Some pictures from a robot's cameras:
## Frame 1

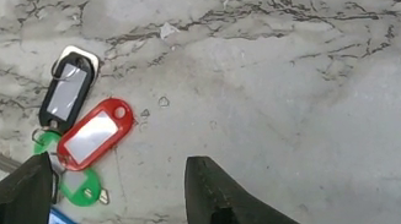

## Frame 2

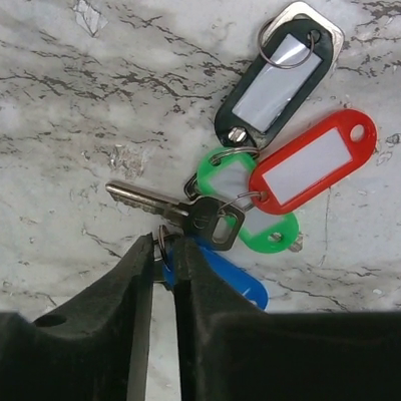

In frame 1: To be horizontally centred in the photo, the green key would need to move right.
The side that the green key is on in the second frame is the right.
